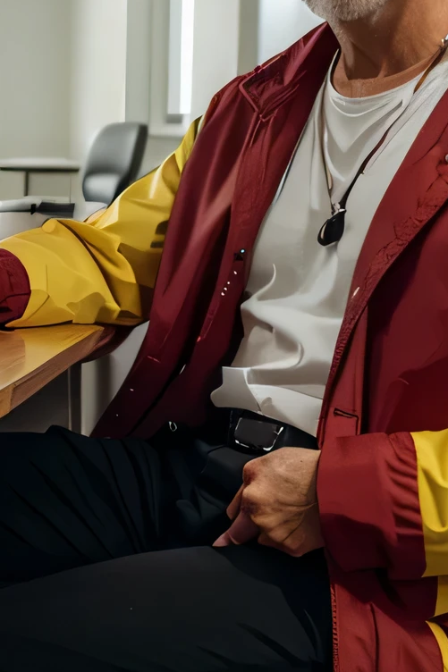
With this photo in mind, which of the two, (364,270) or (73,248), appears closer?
(364,270)

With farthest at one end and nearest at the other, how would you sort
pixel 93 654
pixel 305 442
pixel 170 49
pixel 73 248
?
pixel 170 49 → pixel 73 248 → pixel 305 442 → pixel 93 654

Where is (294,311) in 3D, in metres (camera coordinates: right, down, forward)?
(0.09, -0.03, 1.25)

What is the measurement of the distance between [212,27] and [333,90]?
3457 millimetres

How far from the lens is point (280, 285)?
4.25 ft

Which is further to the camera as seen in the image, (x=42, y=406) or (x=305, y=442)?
(x=42, y=406)

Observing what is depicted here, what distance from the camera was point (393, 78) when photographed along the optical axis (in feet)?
4.32

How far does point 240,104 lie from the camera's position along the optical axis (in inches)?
56.4

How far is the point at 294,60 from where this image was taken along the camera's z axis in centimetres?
143

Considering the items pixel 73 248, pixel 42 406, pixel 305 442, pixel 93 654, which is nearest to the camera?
pixel 93 654

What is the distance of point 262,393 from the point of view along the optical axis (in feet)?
4.04

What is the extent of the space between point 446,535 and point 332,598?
0.40 ft

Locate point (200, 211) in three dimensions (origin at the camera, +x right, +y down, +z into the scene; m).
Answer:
(-0.03, -0.17, 1.40)

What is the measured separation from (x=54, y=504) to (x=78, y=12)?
19.9 ft

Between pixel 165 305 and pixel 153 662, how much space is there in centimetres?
55

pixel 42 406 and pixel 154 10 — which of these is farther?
pixel 154 10

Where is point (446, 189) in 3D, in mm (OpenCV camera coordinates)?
(224, -149, 1036)

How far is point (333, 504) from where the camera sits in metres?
0.92

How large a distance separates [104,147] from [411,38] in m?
3.63

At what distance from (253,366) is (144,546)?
0.84 feet

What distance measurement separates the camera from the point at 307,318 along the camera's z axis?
4.03 ft

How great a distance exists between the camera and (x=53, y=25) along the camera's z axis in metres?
6.97

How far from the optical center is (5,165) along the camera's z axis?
19.1 ft
